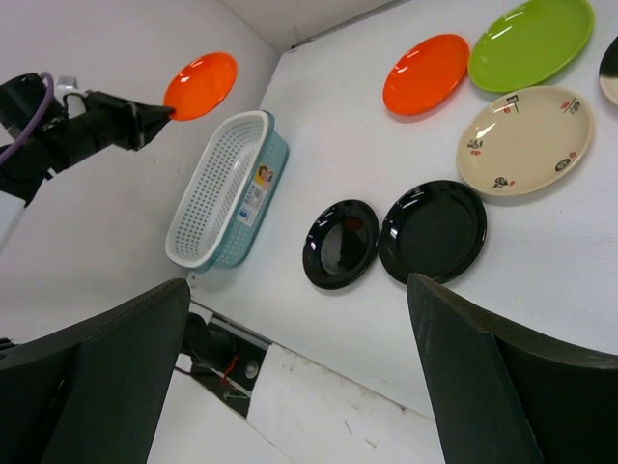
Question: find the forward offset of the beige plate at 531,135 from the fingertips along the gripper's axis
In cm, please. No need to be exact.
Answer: 30 centimeters

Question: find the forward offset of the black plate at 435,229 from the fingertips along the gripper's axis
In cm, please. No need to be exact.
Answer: 24 centimeters

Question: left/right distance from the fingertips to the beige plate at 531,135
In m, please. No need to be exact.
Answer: right by 0.27 meters

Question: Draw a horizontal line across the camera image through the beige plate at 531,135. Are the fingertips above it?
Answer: no

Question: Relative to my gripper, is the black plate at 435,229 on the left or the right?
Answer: right

